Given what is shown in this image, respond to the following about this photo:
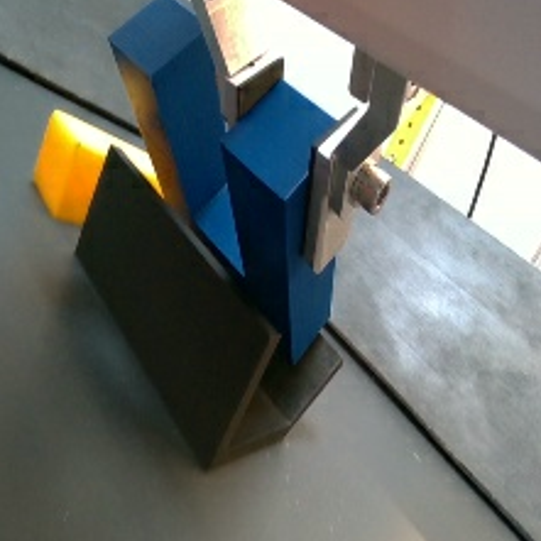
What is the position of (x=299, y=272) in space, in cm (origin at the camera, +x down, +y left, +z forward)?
(0.1, -1.1, 14.8)

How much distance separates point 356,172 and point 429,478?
8.47 inches

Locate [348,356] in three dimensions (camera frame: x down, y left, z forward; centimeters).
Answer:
(6.0, -7.3, 35.6)

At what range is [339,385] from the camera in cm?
28.8

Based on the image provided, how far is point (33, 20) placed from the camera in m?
0.40

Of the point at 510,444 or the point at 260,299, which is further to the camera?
the point at 510,444

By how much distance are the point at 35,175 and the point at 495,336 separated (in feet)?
1.26

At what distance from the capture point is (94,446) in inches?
4.77

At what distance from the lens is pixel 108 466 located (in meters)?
0.12

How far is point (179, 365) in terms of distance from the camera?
0.502 feet

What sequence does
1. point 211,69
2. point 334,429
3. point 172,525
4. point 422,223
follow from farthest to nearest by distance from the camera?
point 422,223
point 334,429
point 211,69
point 172,525

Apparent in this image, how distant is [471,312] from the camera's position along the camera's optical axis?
14.59 inches

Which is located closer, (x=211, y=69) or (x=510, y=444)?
(x=211, y=69)

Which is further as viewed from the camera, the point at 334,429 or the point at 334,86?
the point at 334,86

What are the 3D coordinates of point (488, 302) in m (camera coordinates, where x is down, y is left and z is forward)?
(0.024, -0.213, 0.376)

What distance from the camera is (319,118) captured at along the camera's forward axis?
13.0 cm

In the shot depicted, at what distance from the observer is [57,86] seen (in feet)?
1.36

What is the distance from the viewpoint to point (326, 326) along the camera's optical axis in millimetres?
380

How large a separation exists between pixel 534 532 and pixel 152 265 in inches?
11.90

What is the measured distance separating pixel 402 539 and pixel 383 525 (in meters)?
0.01

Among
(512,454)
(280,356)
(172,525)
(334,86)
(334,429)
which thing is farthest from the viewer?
(334,86)

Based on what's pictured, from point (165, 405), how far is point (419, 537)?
5.67 inches

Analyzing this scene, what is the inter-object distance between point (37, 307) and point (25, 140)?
16.5cm
